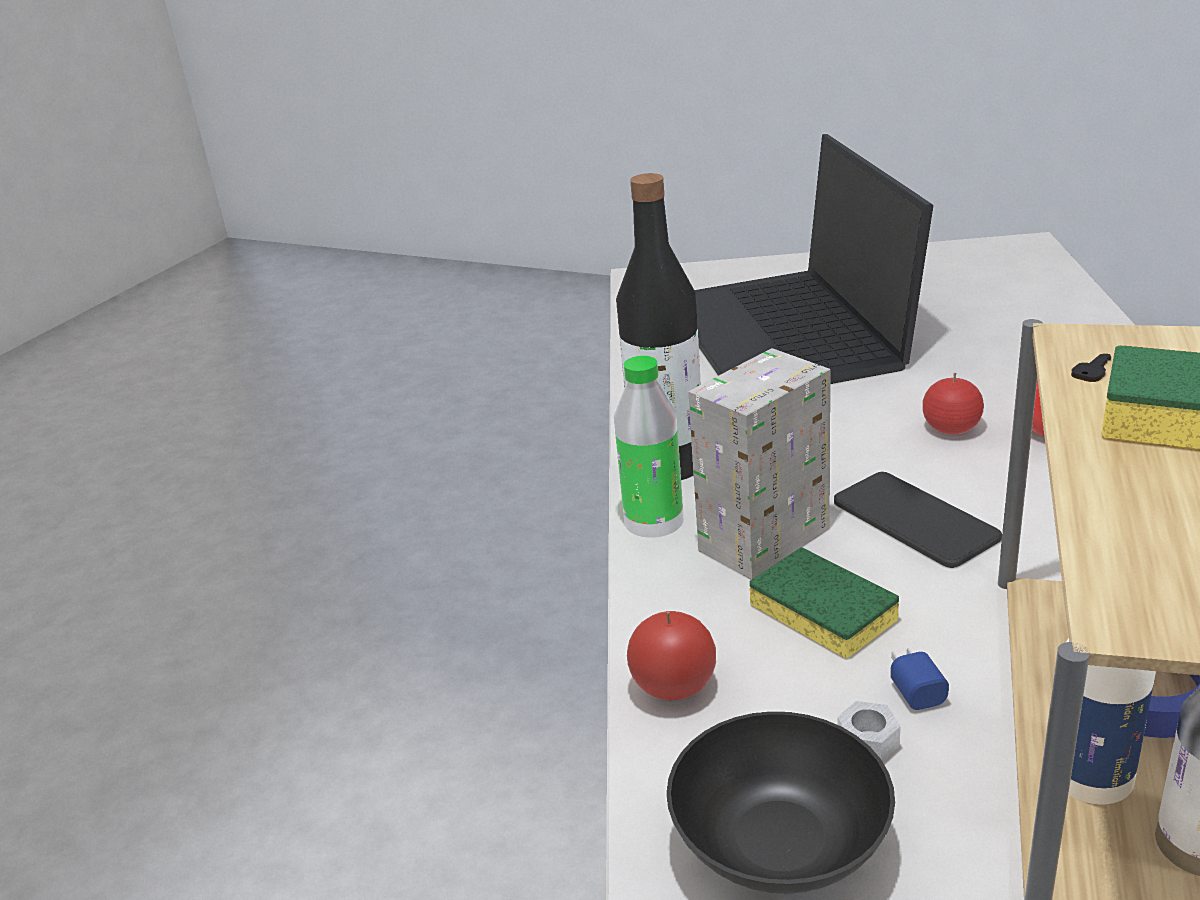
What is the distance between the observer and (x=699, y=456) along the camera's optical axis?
1010 mm

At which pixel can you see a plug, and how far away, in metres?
(919, 680), 0.860 metres

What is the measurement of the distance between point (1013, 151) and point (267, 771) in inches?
102.09

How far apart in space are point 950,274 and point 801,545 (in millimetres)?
655

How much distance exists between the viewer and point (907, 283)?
129.6cm

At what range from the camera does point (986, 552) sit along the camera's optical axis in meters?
1.028

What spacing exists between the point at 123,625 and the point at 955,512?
2.140 m

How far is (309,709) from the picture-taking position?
7.699 feet

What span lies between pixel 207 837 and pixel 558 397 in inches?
65.90

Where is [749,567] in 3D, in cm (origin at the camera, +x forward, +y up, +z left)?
(101.9, -10.2, -13.0)

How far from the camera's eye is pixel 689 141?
3785mm

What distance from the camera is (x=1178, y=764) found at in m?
0.698

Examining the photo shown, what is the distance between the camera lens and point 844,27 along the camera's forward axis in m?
3.391

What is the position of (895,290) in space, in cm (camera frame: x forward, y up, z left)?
(132.7, 18.1, -33.5)

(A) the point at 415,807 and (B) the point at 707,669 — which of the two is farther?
(A) the point at 415,807

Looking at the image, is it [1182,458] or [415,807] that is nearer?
[1182,458]

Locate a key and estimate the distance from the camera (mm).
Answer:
(1091, 369), 789 mm

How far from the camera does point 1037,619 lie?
934 mm
